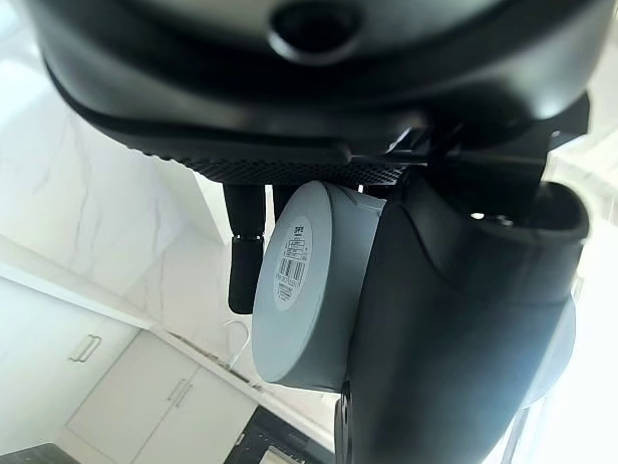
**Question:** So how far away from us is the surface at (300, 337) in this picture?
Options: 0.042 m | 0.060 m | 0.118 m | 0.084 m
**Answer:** 0.084 m

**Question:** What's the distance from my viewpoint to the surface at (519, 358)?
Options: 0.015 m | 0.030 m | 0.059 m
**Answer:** 0.059 m

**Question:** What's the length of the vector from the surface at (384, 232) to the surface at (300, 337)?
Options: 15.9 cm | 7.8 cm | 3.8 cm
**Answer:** 3.8 cm

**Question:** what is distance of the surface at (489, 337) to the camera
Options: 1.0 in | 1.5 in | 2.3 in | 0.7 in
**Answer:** 2.3 in

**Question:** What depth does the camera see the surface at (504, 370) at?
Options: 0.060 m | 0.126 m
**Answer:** 0.060 m

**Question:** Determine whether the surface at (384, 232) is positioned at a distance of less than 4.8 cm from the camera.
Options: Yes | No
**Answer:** No

